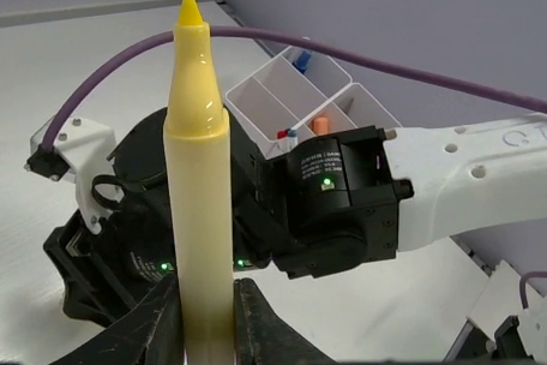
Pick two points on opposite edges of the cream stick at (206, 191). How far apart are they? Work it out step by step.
Real span ≈ 1.4 cm
Edge pixels: (170, 192), (231, 191)
Span in pixels = √((231 - 170)² + (192 - 191)²) = 61 px
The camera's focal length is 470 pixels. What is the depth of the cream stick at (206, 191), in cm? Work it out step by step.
Distance = focal length · real span / span in pixels = 470 · 1.4 / 61 = 10.8 cm
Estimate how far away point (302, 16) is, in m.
0.855
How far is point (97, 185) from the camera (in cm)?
31.7
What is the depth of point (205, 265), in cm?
11.7
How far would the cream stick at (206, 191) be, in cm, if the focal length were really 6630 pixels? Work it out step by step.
Distance = focal length · real span / span in pixels = 6630 · 1.4 / 61 = 152.2 cm
